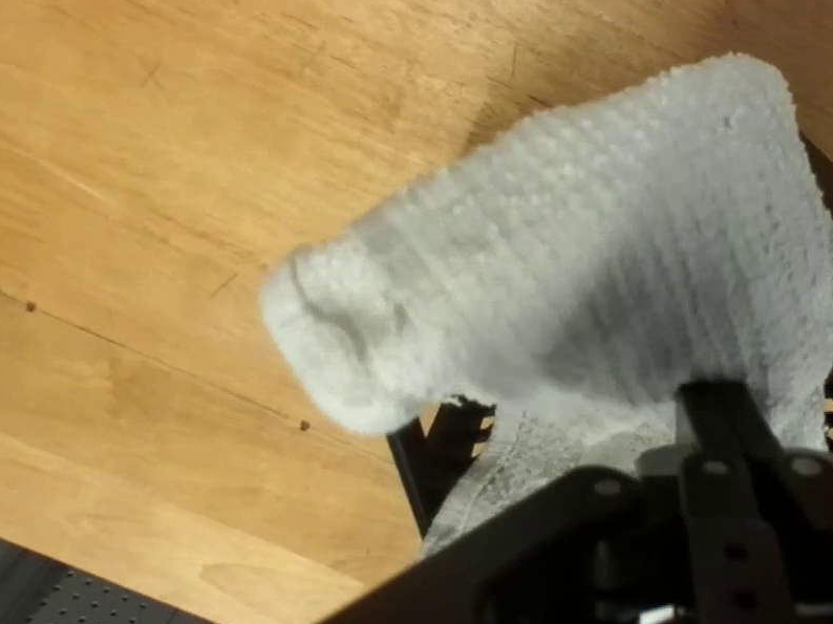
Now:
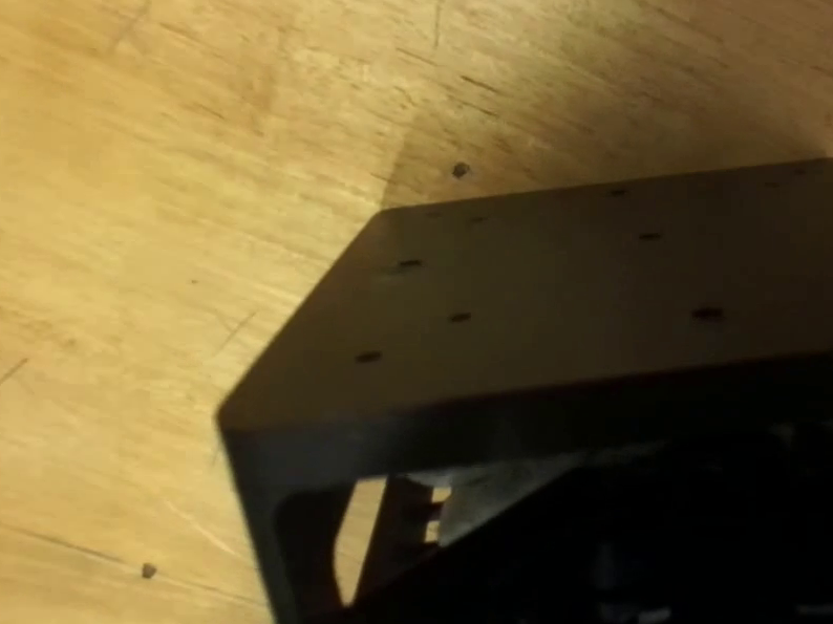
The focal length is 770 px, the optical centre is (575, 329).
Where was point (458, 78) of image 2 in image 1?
[527, 97]
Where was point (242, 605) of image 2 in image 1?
[366, 456]
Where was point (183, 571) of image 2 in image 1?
[327, 428]
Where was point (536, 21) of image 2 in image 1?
[583, 59]
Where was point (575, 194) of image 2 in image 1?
hidden
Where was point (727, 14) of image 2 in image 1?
[722, 56]
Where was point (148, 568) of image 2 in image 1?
[304, 424]
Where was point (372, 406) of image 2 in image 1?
moved
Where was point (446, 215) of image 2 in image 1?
hidden
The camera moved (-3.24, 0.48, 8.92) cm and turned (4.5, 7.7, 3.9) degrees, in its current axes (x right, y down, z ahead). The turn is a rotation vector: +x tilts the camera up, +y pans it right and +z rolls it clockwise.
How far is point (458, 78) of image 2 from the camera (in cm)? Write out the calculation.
Match in image 1: (527, 97)
Lens distortion: small
Corrected for the turn = (527, 97) rotated by (-4.5, -7.7, -3.9) degrees = (410, 165)
Shift in y = 165 - 78 = 87 px
Pixels from centre = 165 - 329 = -164 px
Depth = (focal length * move down - pixels from centre * move ahead) / shift = (770 * 0.48 - (-164) * 8.92) / 87 = (369.6 - (-1462.88)) / 87 = 1832.48 / 87 = 21.1 cm
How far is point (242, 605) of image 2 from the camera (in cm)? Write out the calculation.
Match in image 1: (366, 456)
Lens distortion: small
Corrected for the turn = (366, 456) rotated by (-4.5, -7.7, -3.9) degrees = (257, 545)
Shift in y = 545 - 605 = -60 px
Pixels from centre = 545 - 329 = 216 px
Depth = (focal length * move down - pixels from centre * move ahead) / shift = (770 * 0.48 - 216 * 8.92) / (-60) = (369.6 - 1926.72) / (-60) = -1557.12 / (-60) = 26.0 cm
